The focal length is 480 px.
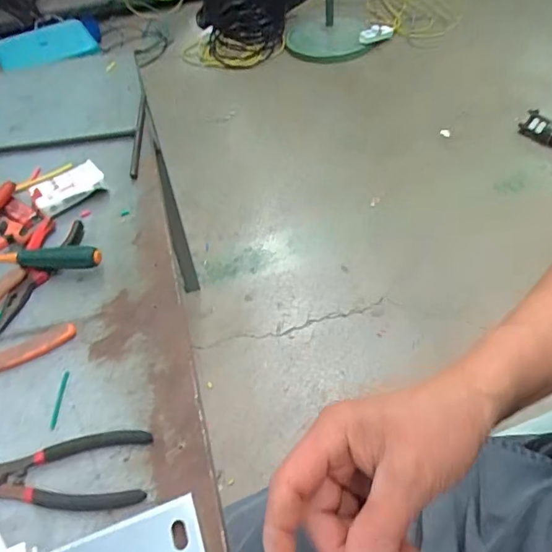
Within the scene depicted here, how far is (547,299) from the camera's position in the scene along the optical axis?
342mm

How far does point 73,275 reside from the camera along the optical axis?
1.682ft

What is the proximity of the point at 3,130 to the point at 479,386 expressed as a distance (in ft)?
2.517

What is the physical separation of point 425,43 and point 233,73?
88.9cm

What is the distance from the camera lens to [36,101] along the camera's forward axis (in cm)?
77.1

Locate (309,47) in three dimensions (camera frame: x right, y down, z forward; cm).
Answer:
(15.3, -103.4, 215.7)

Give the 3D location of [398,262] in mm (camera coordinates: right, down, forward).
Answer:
(343, -39, 1332)

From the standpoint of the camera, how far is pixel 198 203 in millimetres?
1473

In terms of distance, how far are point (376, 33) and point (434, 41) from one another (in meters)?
0.268

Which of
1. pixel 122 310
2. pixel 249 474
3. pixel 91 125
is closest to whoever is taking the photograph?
pixel 122 310

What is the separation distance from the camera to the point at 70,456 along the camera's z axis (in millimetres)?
391

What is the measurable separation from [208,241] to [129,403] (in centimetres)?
96.2

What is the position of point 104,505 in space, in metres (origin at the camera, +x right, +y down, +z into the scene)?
(-0.129, 0.172, 0.359)

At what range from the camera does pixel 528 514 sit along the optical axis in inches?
14.25

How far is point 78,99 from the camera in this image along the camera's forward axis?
2.467ft

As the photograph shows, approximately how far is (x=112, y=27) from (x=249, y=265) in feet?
5.501

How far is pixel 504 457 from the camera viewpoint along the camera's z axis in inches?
15.48

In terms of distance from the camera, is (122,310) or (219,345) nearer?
(122,310)

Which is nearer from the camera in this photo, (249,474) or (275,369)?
(249,474)

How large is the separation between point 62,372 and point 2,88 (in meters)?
0.610

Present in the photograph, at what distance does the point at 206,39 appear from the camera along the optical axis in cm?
202.8

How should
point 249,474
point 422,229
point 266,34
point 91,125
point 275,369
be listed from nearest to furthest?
1. point 91,125
2. point 249,474
3. point 275,369
4. point 422,229
5. point 266,34
